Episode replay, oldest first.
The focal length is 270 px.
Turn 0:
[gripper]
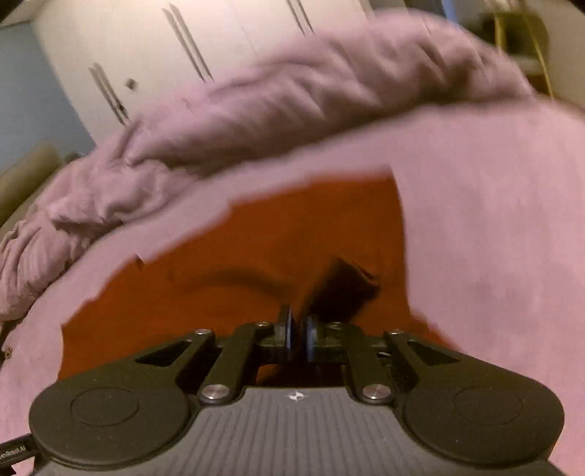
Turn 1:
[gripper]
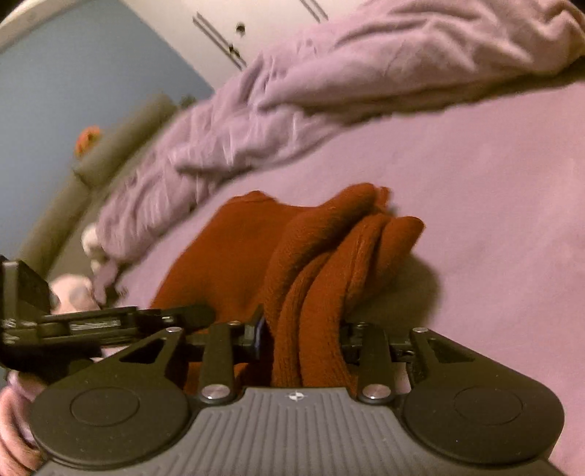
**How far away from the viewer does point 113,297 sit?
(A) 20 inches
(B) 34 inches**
(B)

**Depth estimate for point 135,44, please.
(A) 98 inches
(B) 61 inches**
(B)

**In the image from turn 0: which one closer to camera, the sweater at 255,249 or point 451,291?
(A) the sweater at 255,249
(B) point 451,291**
(B)

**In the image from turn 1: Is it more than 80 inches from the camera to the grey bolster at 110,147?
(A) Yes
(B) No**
(B)

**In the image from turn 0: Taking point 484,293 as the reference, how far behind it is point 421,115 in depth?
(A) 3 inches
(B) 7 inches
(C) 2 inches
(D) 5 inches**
(B)

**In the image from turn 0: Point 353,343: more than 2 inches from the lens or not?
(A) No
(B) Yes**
(B)

